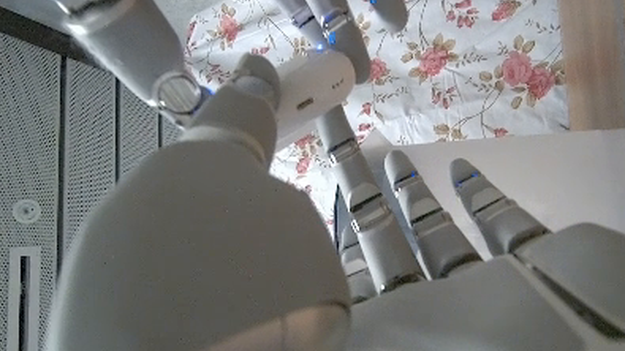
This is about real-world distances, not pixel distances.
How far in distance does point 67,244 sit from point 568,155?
5.148ft

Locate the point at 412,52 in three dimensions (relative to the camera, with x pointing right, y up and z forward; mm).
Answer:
(213, 236, 730)

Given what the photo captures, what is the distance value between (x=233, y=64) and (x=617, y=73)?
855mm

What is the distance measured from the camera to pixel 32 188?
1.320 meters

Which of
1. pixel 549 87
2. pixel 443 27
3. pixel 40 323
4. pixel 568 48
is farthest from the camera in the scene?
pixel 40 323

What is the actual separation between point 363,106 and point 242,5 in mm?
463

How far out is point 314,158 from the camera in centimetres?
79.2

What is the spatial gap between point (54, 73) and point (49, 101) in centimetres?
10.1

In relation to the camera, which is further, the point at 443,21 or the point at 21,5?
the point at 21,5

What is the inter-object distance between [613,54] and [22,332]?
1633mm

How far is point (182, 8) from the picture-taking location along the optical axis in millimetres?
1306

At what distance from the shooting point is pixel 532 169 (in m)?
0.268

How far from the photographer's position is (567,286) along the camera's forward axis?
0.191 feet

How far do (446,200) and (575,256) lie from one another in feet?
0.742

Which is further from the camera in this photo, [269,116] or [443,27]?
[443,27]

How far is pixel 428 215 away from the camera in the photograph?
137mm

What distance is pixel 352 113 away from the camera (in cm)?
77.1

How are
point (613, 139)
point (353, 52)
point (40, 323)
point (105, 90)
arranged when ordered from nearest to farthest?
point (353, 52) → point (613, 139) → point (40, 323) → point (105, 90)

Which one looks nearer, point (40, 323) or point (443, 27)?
point (443, 27)

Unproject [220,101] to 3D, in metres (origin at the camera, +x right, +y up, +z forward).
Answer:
(-0.026, 0.019, 0.108)

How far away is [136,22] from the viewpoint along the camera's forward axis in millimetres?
111

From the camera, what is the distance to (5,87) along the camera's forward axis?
4.257 ft

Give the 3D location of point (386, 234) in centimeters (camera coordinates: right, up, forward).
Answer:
(2.8, -2.0, 12.6)
